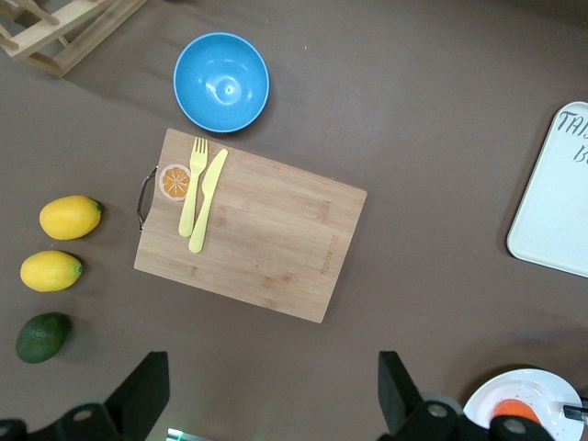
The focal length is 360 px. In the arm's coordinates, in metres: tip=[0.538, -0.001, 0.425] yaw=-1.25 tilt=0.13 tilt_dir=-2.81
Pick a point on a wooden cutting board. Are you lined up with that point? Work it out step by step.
Wooden cutting board: at (282, 222)
Going straight down, the gripper lands at: (289, 208)
Gap right in the image ≈ -0.012 m
Gap up in the image ≈ -0.024 m
Image right, in the arm's axes = (cos(yaw), sin(yaw)) = (cos(-1.25), sin(-1.25)) = (0.315, -0.949)
Image up, in the arm's axes = (-sin(yaw), cos(yaw)) = (0.949, 0.315)
Move = gap right × image right + gap up × image up = -0.012 × (0.315, -0.949) + (-0.024) × (0.949, 0.315) = (-0.027, 0.004) m
New position = tip + move = (0.538, -0.001) + (-0.027, 0.004) = (0.511, 0.003) m
Length of the move = √((-0.027)² + 0.004²) = 0.027 m
Lined up (within 0.02 m)? 0.027 ≥ 0.02, so no
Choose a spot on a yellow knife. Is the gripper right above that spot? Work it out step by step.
Yellow knife: at (209, 183)
Going straight down, the gripper lands at: (289, 208)
Gap right in the image ≈ -0.127 m
Gap up in the image ≈ 0.042 m
Image right, in the arm's axes = (cos(yaw), sin(yaw)) = (cos(-1.25), sin(-1.25)) = (0.315, -0.949)
Image up, in the arm's axes = (-sin(yaw), cos(yaw)) = (0.949, 0.315)
Move = gap right × image right + gap up × image up = -0.127 × (0.315, -0.949) + 0.042 × (0.949, 0.315) = (0.000, 0.134) m
New position = tip + move = (0.538, -0.001) + (0.000, 0.134) = (0.538, 0.133) m
Length of the move = √(0.000² + 0.134²) = 0.134 m
Lined up (within 0.02 m)? 0.134 ≥ 0.02, so no
